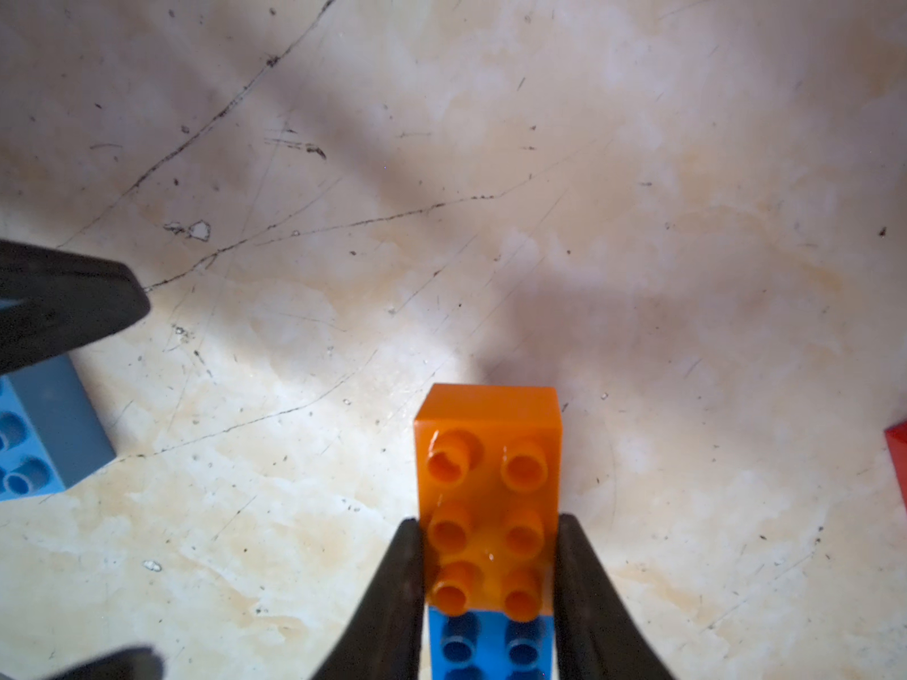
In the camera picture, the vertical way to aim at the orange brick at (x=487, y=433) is up.
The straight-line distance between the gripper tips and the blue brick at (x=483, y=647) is two centimetres.
